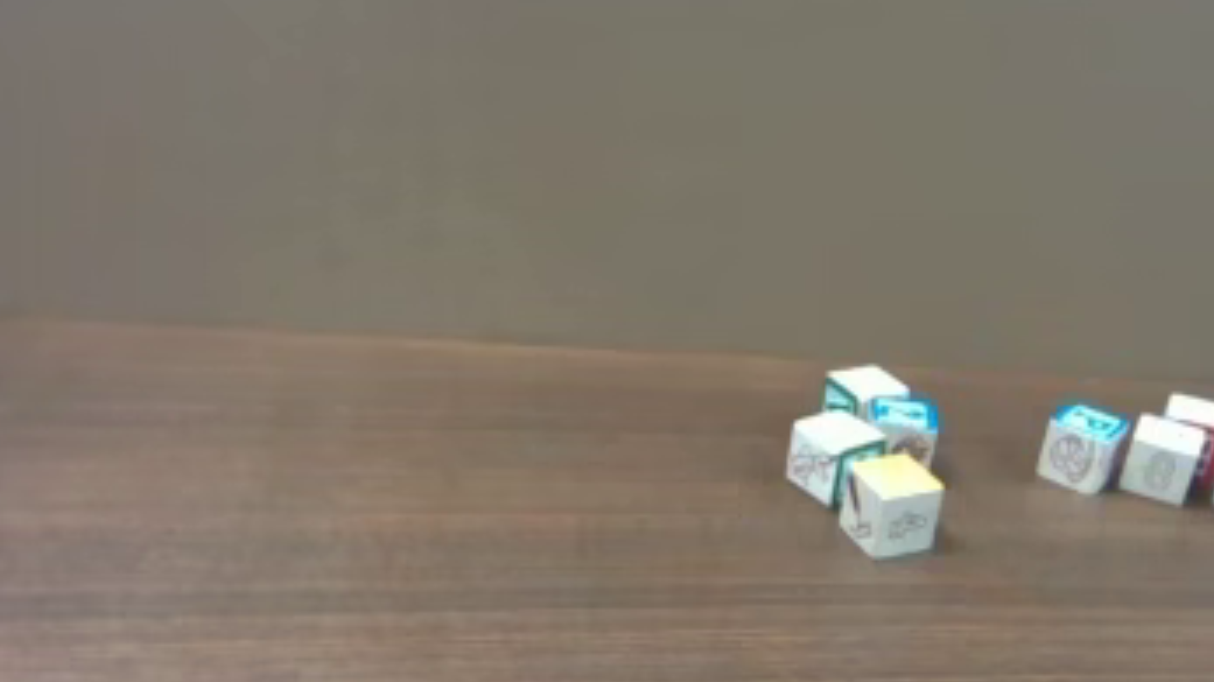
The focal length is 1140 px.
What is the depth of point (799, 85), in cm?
57.3
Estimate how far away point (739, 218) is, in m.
0.605
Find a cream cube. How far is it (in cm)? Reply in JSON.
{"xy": [893, 494], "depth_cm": 46.1}
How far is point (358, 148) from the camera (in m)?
0.568
